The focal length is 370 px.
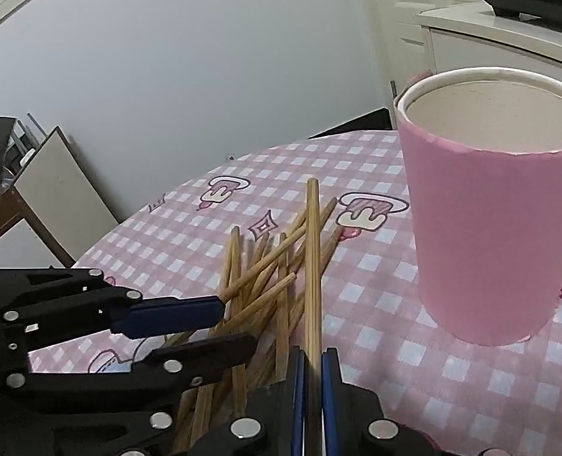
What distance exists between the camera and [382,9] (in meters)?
1.290

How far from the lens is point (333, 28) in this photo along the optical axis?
1.433 m

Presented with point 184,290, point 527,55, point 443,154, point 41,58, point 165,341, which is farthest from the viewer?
point 41,58

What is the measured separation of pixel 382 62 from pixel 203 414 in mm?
1688

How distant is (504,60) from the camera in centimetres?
34.5

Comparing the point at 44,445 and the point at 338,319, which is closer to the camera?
the point at 44,445

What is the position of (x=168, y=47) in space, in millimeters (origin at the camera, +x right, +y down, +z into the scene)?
(-455, -727, 1294)

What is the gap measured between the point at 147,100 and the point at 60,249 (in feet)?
2.394

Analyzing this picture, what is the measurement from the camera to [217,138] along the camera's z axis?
1.570 meters

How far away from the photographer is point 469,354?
153 mm

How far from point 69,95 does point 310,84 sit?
103.5 cm

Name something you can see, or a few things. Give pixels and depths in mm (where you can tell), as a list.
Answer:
- upright pink cup (496, 224): 107 mm
- single chopstick (311, 249)

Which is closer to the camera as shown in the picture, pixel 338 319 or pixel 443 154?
pixel 443 154

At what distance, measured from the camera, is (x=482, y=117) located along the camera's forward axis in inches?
5.79

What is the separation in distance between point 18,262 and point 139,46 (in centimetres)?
91.0

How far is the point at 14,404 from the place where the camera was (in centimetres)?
8.2

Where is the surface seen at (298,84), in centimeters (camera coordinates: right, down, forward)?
(6.7, -63.9, 154.1)

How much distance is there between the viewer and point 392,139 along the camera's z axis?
0.322 meters
